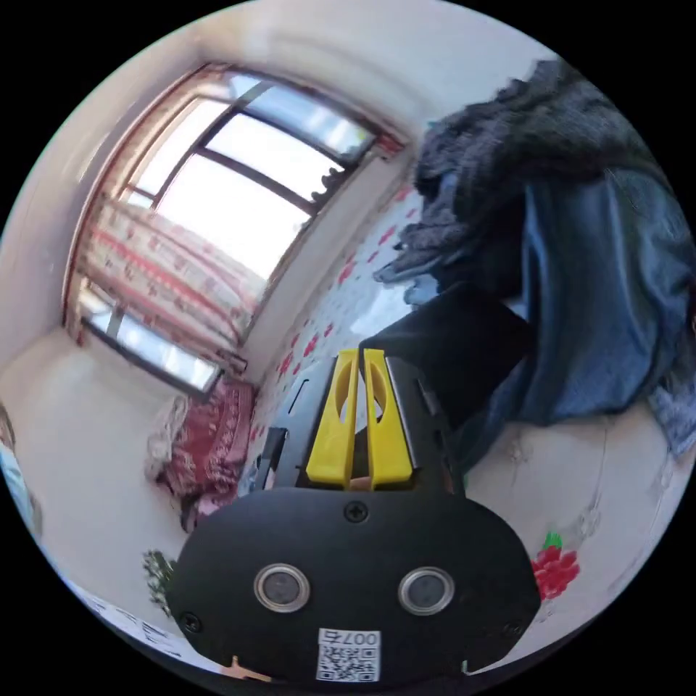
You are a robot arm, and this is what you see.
The distance from the camera to the point at <338, 317> is 96 cm.
The point at <283, 241> lies at roughly 158 cm from the camera.
The point at <286, 317> is at a depth of 166 cm.
In the depth comparison of the point at <430, 236> and the point at <271, 409>, the closer one is the point at <430, 236>.
The actual distance between the point at <253, 199> and the point at <430, 236> is close to 180 cm.
